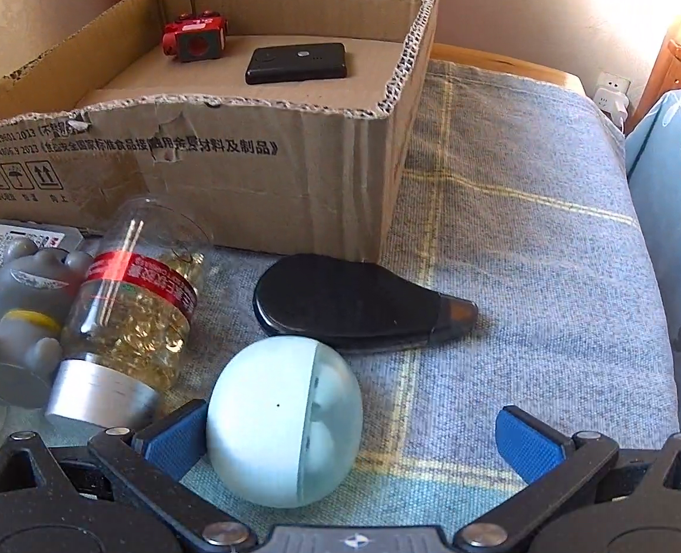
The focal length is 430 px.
Need depth of the point at (371, 487) from the camera.
Answer: approx. 134 mm
how far the point at (105, 277) from the point at (450, 199)
Answer: approx. 164 mm
Find the real distance, not the image one, between the grey checked blanket at (518, 255) and the grey figurine at (21, 320).
Answer: approx. 211 mm
Kindly provide the distance between the cardboard box at (230, 161) and the pale blue ball-shaped case at (284, 421).
Answer: approx. 92 mm
Depth-wise, how much farther is the cardboard box at (230, 161) than the pale blue ball-shaped case at (284, 421)?
Answer: approx. 38 mm
From where this photo was taken, how far away is the grey figurine at (21, 320)?
Answer: approx. 124 mm
I want the one farther from the camera, the grey checked blanket at (518, 255) or the point at (105, 277).
Answer: the grey checked blanket at (518, 255)
Which is the more faraway one, the point at (62, 148) or the point at (30, 200)?
Answer: the point at (30, 200)
